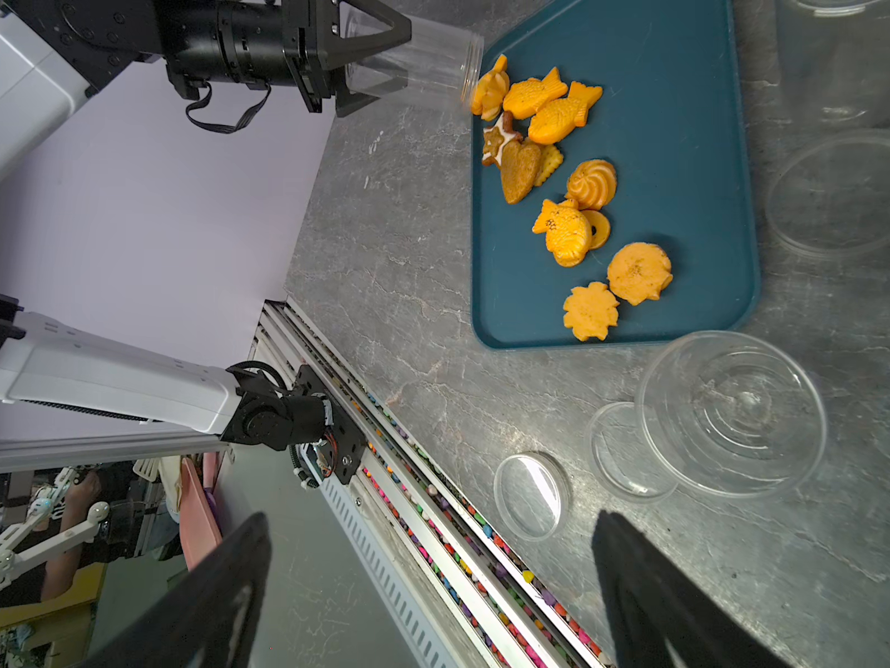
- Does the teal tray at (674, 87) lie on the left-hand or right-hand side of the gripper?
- Right.
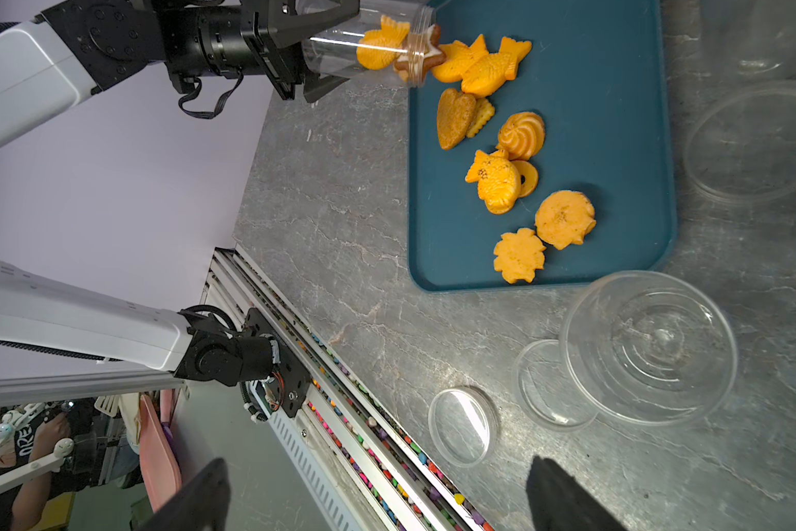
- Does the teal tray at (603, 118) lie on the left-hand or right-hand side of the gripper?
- Right.
